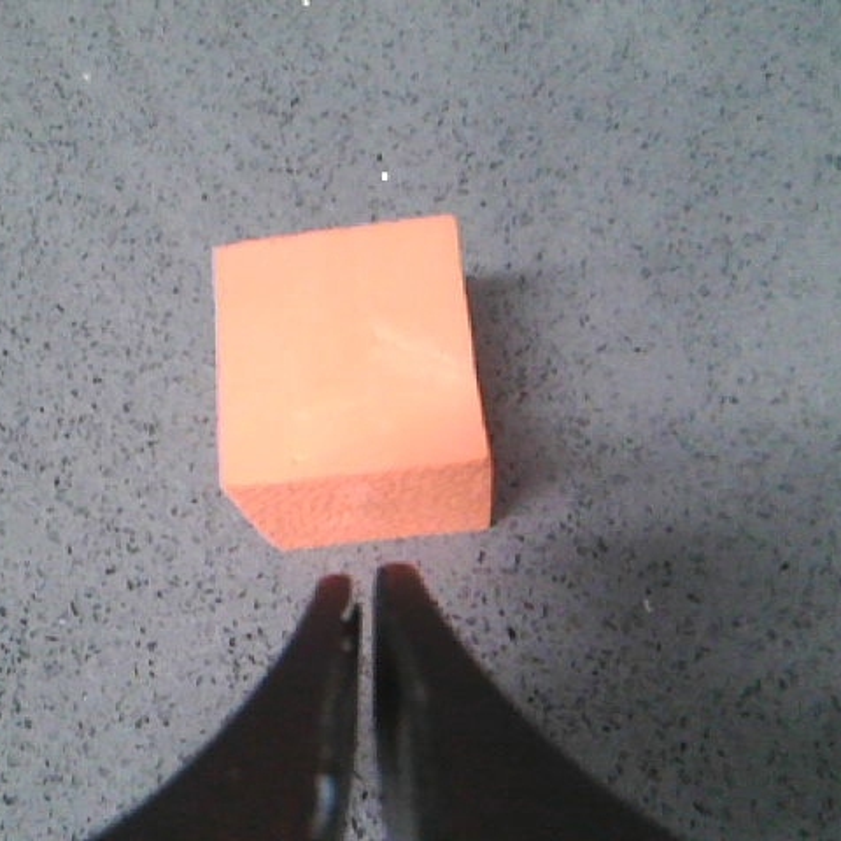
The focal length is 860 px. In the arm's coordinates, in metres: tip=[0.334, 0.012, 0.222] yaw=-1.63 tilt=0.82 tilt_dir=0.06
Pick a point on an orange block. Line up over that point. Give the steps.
Orange block: at (354, 438)
Going straight down, the gripper lands at: (440, 723)
Offset right in the picture ≈ -0.011 m
Offset up in the picture ≈ 0.052 m
Picture right, in the arm's axes = (cos(yaw), sin(yaw)) = (cos(-1.63), sin(-1.63)) = (-0.059, -0.998)
Picture up, in the arm's axes = (-sin(yaw), cos(yaw)) = (0.998, -0.059)
Move = offset right × picture right + offset up × picture up = -0.011 × (-0.059, -0.998) + 0.052 × (0.998, -0.059) = (0.053, 0.008) m
Goal = tip + move = (0.334, 0.012) + (0.053, 0.008) = (0.387, 0.020) m
Distance to move = √(0.053² + 0.008²) = 0.054 m
Already lined up (within 0.02 m)? 0.054 ≥ 0.02, so no
